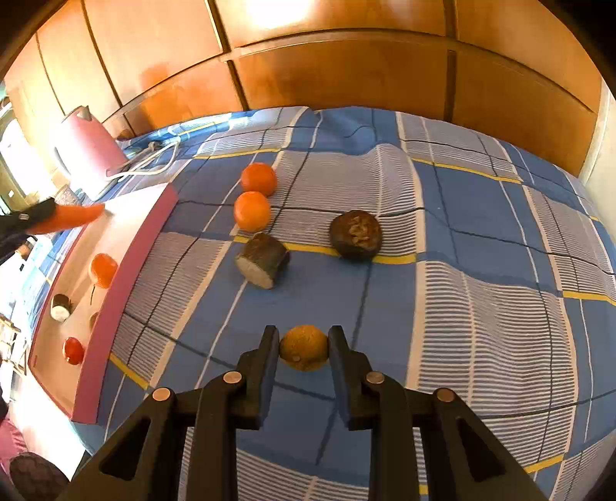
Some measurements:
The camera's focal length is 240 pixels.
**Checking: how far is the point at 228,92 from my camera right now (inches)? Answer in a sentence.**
The distance from the camera to the point at 228,92 is 14.4 inches.

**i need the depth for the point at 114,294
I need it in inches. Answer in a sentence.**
The estimated depth of the point at 114,294 from the camera is 6.9 inches.

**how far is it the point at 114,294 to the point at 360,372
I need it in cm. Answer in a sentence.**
The point at 114,294 and the point at 360,372 sit about 22.6 centimeters from each other.

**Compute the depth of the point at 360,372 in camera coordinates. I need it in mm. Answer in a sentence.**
The point at 360,372 is at a depth of 83 millimeters.

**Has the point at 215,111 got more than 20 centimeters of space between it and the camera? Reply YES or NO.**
YES

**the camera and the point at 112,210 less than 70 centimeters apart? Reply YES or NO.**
YES

